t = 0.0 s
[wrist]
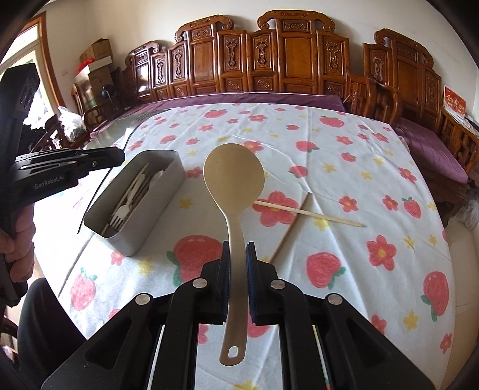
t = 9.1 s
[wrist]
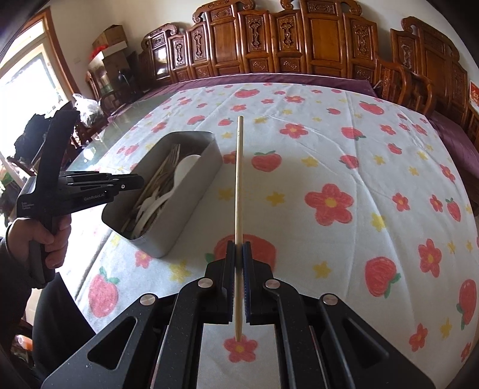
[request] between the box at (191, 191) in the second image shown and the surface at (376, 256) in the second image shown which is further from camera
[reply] box at (191, 191) in the second image shown
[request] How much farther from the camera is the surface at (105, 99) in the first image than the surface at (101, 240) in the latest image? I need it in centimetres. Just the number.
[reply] 103.2
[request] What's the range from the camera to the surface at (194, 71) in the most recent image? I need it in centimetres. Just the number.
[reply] 121.9
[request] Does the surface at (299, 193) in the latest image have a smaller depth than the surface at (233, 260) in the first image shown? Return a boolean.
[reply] False
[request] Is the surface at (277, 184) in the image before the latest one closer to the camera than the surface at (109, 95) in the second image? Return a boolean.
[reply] True
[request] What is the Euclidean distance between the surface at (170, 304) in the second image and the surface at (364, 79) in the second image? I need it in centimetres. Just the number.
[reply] 131.7
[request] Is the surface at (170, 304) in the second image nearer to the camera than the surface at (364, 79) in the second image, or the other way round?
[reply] surface at (170, 304) in the second image
